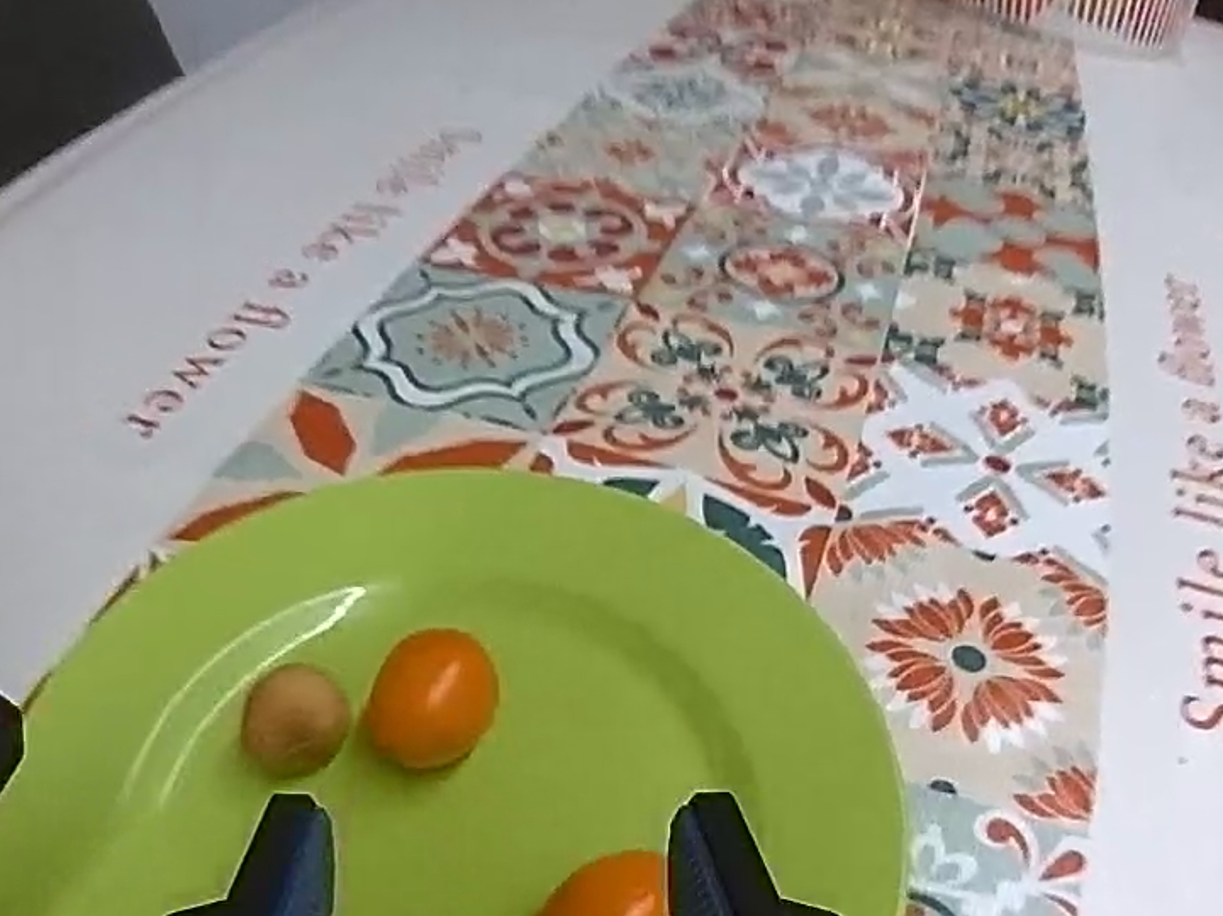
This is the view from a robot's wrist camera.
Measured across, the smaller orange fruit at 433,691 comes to 29 millimeters.
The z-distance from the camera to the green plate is 265 millimeters.
